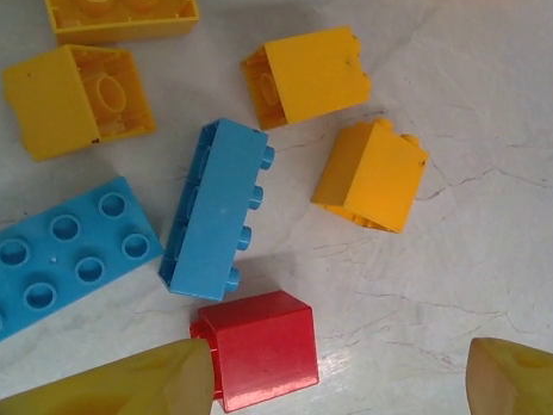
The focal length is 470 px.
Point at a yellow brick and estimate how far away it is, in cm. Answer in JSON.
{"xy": [374, 167], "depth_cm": 19.6}
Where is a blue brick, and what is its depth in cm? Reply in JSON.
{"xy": [28, 270], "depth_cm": 15.0}
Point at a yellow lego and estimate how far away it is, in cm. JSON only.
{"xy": [303, 78], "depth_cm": 18.1}
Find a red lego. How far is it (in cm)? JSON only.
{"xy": [261, 335], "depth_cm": 17.4}
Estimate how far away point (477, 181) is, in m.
0.27
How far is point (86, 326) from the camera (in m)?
0.17
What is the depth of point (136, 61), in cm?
18.2
